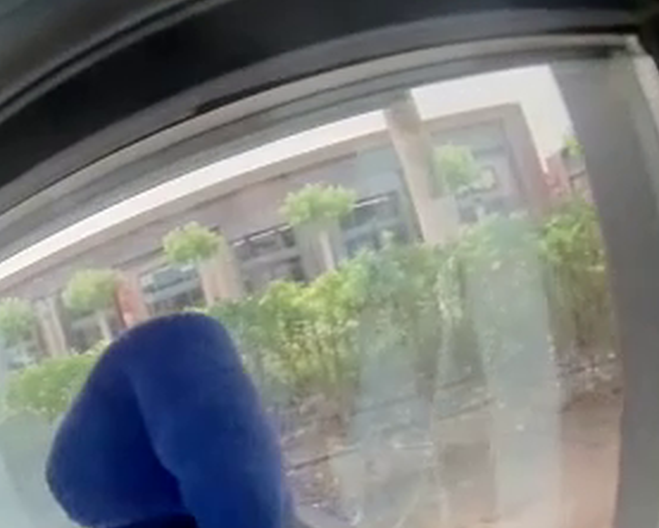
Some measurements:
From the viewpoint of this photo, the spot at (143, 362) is 0.088 m away.
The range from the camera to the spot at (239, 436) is 0.083 m.
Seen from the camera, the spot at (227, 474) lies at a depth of 0.076 m.
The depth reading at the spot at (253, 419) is 0.087 m.
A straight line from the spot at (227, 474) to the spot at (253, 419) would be 0.016 m long.
